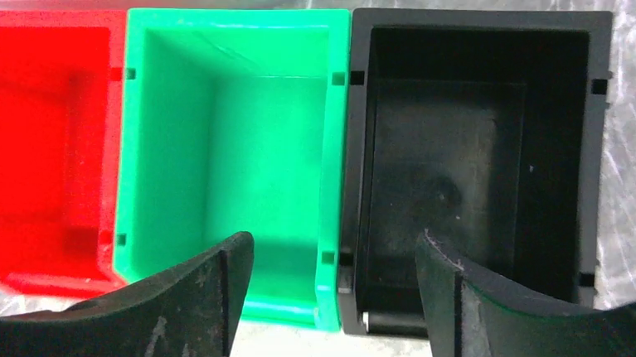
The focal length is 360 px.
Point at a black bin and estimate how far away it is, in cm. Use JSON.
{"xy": [478, 89], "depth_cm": 24.4}
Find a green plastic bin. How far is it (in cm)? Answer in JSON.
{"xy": [236, 74], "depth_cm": 25.5}
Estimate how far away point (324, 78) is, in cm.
25.5
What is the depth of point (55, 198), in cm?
27.1
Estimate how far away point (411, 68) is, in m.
0.23
